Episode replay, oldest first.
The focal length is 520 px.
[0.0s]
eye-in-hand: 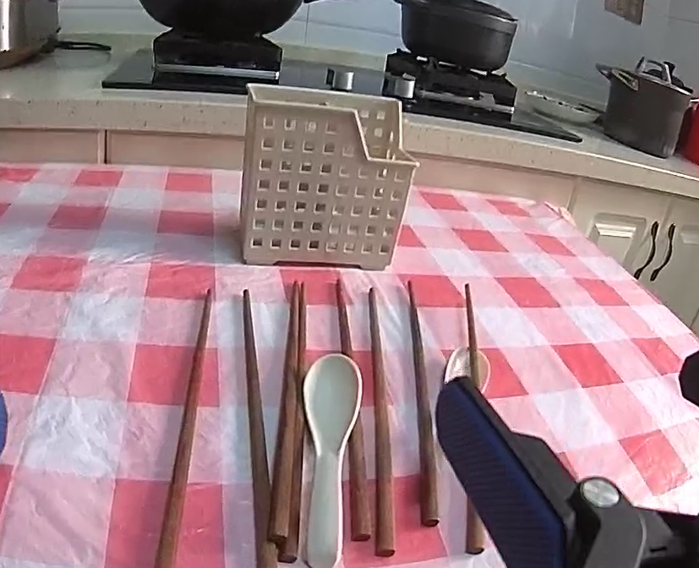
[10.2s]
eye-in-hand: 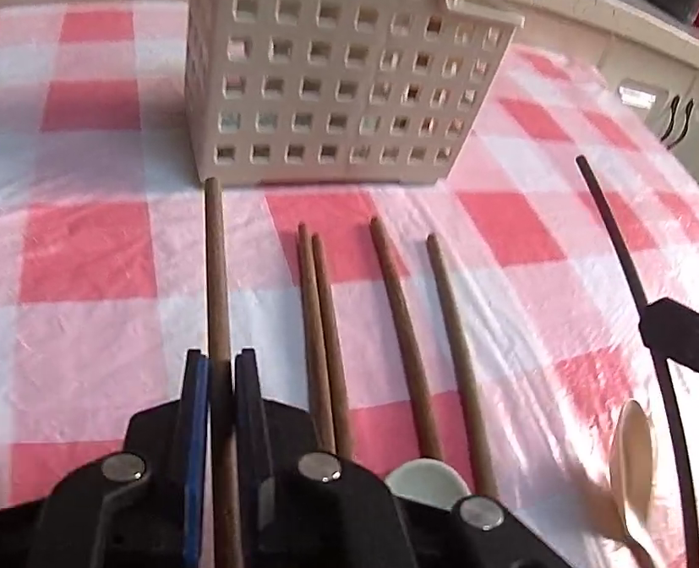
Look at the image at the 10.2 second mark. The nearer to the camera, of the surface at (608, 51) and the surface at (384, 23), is the surface at (384, 23).
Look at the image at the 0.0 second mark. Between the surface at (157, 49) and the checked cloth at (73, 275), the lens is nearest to the checked cloth at (73, 275).
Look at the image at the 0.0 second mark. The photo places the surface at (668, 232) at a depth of 957 millimetres.
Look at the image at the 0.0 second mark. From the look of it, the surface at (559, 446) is 328 millimetres from the camera.
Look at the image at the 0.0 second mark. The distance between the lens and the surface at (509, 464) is 92 millimetres.
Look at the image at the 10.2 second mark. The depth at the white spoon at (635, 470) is 184 millimetres.
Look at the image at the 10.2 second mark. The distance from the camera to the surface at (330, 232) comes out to 243 millimetres.
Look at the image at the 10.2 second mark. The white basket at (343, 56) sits 204 millimetres from the camera.
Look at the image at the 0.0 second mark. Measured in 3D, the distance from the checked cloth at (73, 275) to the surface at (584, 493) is 406 millimetres.
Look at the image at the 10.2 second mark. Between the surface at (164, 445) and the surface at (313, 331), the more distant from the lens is the surface at (313, 331).
